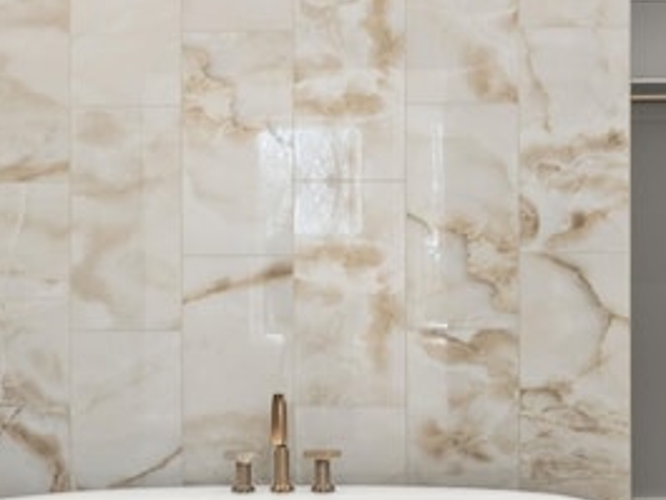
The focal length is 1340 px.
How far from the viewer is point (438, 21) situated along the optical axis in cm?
341

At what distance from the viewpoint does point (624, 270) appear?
340cm

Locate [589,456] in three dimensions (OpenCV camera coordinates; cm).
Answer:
(64, 52, 338)

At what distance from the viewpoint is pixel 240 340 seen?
132 inches

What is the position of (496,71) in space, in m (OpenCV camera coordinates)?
(0.41, -0.45, 3.41)

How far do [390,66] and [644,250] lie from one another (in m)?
2.82

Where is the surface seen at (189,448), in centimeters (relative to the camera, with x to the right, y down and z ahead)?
(-36, 50, 335)

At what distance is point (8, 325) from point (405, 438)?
1.04 meters

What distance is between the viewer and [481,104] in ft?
11.2

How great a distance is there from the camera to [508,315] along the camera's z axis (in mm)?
3382

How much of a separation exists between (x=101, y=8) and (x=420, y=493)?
1437 mm

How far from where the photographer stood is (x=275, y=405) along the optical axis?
3230 mm

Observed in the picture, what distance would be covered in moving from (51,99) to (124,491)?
3.29 feet

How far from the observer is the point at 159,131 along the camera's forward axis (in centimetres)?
337

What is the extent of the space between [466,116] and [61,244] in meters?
1.07

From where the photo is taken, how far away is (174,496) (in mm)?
3093

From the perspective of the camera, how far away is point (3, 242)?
3.34m

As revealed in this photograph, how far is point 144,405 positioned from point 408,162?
2.97 ft
